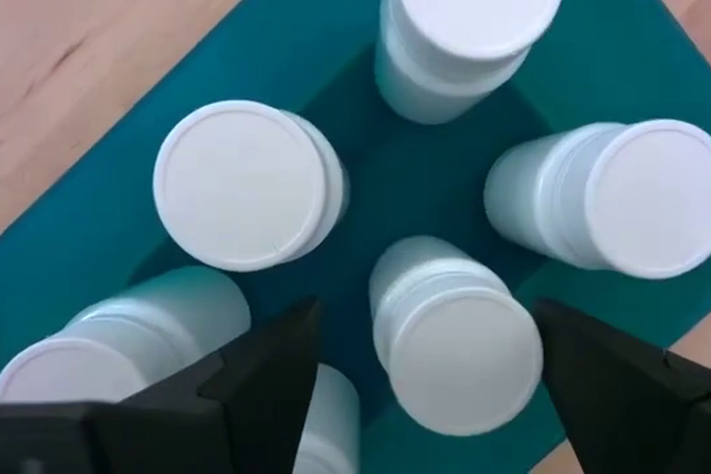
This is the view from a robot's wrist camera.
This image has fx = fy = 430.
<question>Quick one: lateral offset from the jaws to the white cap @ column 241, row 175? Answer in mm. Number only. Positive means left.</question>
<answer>+40</answer>
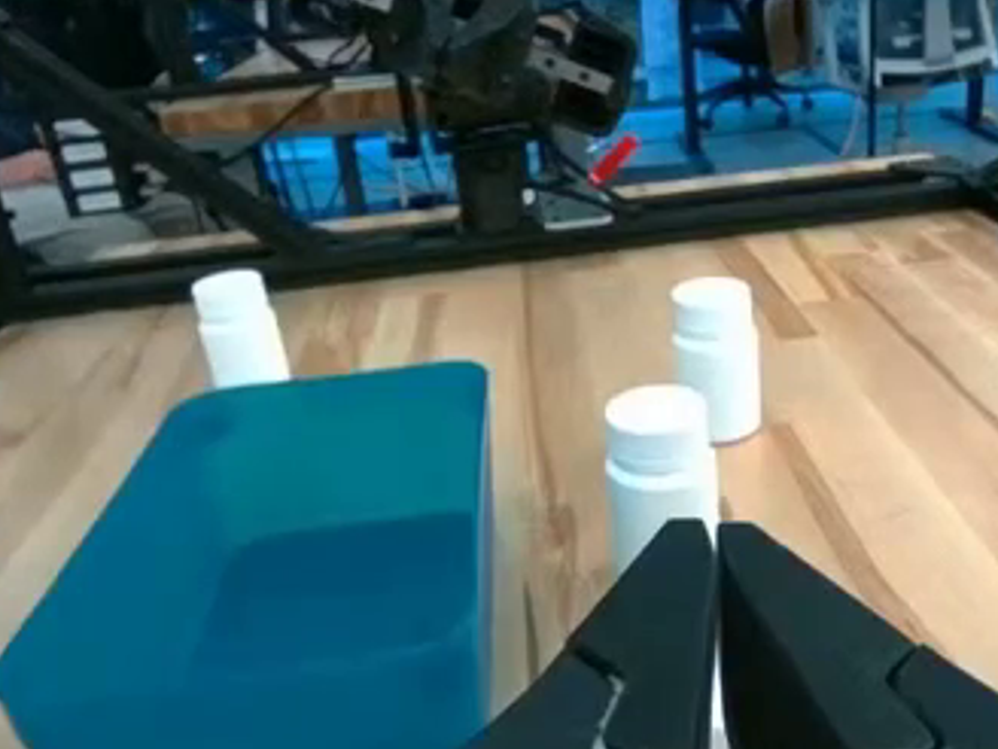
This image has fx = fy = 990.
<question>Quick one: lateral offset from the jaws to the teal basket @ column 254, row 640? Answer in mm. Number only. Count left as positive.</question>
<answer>+150</answer>
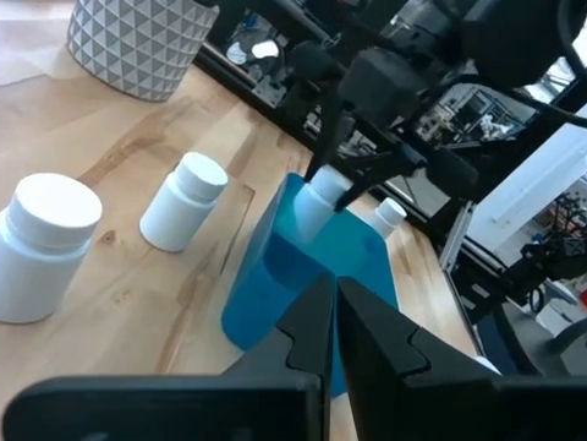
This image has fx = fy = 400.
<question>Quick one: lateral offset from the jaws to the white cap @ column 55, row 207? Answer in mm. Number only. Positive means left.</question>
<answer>+122</answer>
